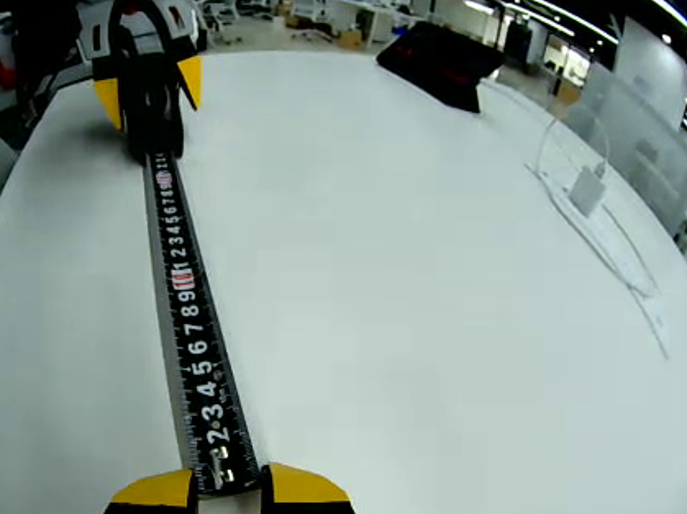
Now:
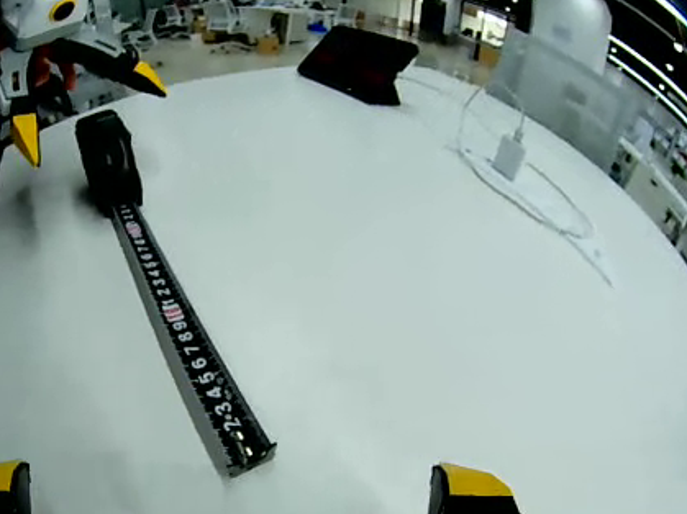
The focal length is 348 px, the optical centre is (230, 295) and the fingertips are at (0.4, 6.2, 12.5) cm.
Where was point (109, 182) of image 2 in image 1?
[147, 126]
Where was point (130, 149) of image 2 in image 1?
[175, 93]
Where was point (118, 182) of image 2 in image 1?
[158, 128]
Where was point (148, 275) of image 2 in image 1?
[165, 232]
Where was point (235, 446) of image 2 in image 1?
[212, 462]
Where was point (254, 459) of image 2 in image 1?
[235, 488]
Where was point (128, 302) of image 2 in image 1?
[138, 258]
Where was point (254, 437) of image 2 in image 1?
[241, 459]
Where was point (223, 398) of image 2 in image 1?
[216, 399]
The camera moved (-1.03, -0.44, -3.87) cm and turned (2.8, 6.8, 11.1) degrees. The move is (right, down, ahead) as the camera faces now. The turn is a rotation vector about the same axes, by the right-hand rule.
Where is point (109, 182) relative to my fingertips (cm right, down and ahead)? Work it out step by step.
In image 1: (147, 126)
Lens distortion: significant, but it mostly cancels in the depth
Corrected for the turn = (147, 126) rotated by (-2.8, -6.8, -11.1) degrees = (74, 163)
Parallax in x = 74 - 109 = -35 px
Pixels from centre = 74 - 230 = -156 px
Depth = (focal length · move right - pixels from centre · move ahead) / parallax = (348 · (-1.03) - (-156) · (-3.87)) / (-35) = (-358.44 - 603.72) / (-35) = -962.16 / (-35) = 27.5 cm
Right of the camera ≈ -10.4 cm
Down from the camera ≈ -9.7 cm
Offset = (right, down, depth) - fingertips = (-10.4, -9.7, 27.5) - (0.4, 6.2, 12.5) = (-10.8, -15.9, 15.0) cm
Between the fingers? no
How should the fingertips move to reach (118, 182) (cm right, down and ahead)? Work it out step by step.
In image 1: (158, 128)
Lens distortion: significant, but it mostly cancels in the depth
Corrected for the turn = (158, 128) rotated by (-2.8, -6.8, -11.1) degrees = (86, 164)
Parallax in x = 86 - 118 = -32 px
Pixels from centre = 86 - 230 = -144 px
Depth = (focal length · move right - pixels from centre · move ahead) / parallax = (348 · (-1.03) - (-144) · (-3.87)) / (-32) = (-358.44 - 557.28) / (-32) = -915.72 / (-32) = 28.6 cm
Right of the camera ≈ -9.9 cm
Down from the camera ≈ -10.0 cm
Offset = (right, down, depth) - fingertips = (-9.9, -10.0, 28.6) - (0.4, 6.2, 12.5) = (-10.3, -16.2, 16.1) cm
Between the fingers? no
